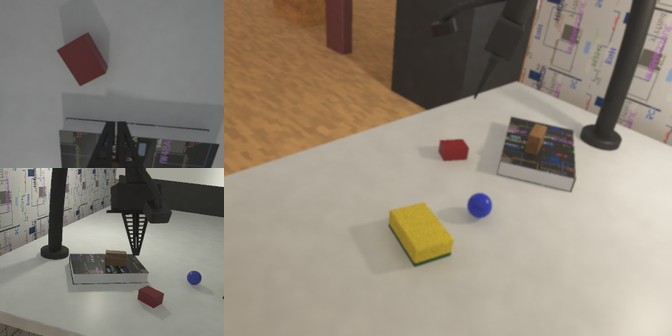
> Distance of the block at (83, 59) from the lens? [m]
0.192m.
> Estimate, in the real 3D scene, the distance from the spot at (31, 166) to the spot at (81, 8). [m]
0.264m.
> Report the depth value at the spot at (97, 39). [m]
0.209m.
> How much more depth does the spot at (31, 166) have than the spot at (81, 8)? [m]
0.099m.
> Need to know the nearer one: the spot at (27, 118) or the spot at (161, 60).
The spot at (161, 60).
